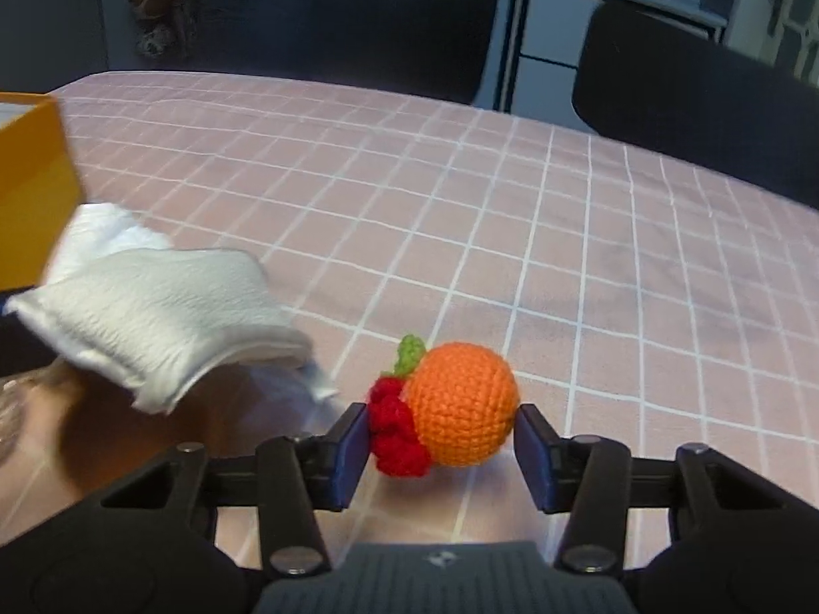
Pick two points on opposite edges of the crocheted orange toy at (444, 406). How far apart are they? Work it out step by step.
True size ≈ 4.4 cm
Endpoints: (368, 406), (517, 406)
Size in pixels = 517 - 368 = 149 px
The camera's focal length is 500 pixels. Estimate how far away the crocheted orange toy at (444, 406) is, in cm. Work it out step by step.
Depth = focal length × true size / size in pixels = 500 × 4.4 / 149 = 14.8 cm
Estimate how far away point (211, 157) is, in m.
0.386
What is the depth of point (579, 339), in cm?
27.3
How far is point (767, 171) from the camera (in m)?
0.472
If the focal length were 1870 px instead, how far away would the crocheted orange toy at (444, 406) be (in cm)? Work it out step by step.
Depth = focal length × true size / size in pixels = 1870 × 4.4 / 149 = 55.2 cm
